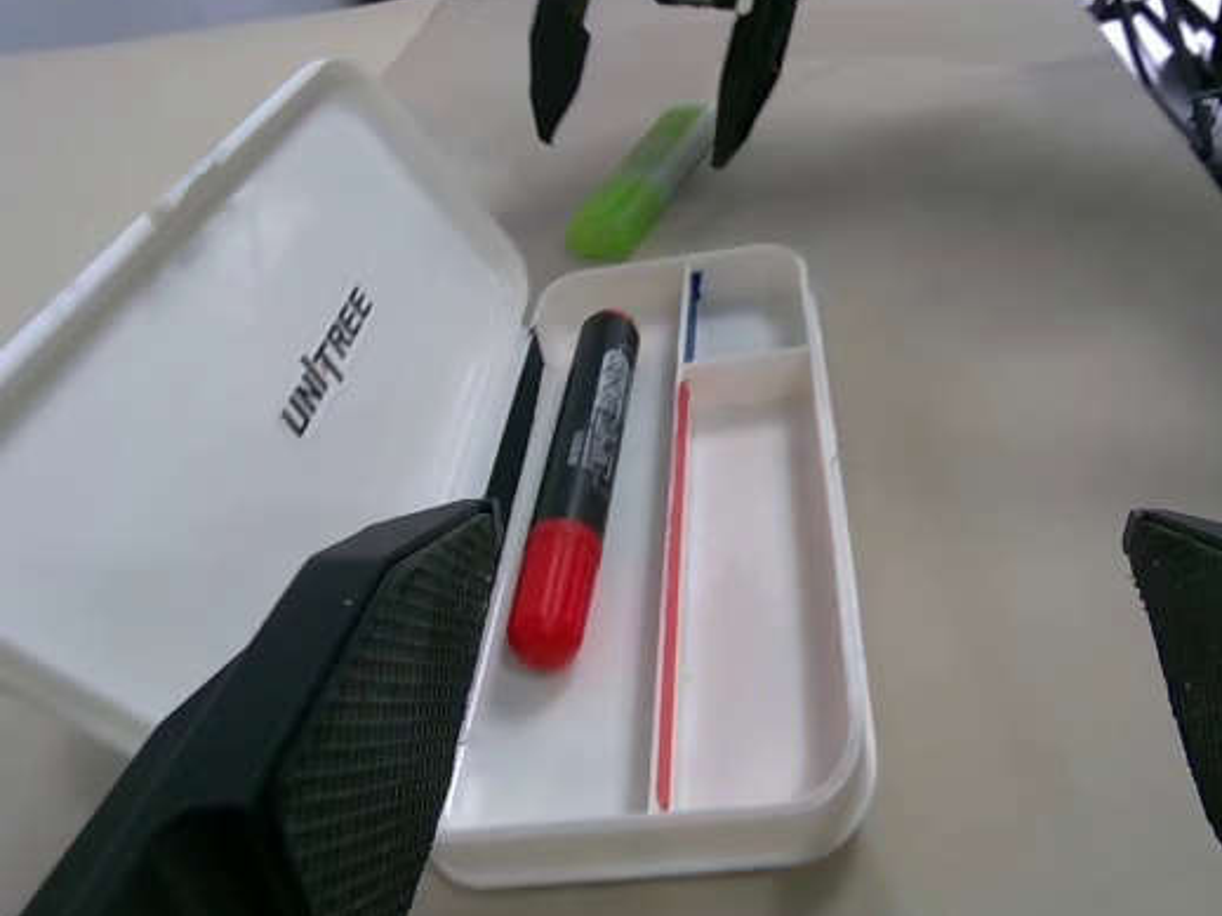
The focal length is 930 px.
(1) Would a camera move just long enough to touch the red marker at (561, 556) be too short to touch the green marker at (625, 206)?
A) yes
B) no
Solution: A)
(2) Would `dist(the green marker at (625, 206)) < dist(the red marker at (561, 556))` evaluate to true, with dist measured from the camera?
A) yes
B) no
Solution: B)
